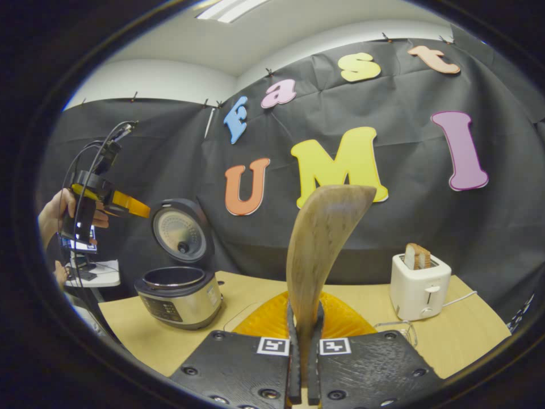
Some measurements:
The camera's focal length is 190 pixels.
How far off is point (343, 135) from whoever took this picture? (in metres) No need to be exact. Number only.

0.62

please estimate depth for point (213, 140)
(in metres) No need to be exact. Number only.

1.20

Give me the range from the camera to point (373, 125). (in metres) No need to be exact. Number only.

0.55

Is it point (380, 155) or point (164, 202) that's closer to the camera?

point (164, 202)

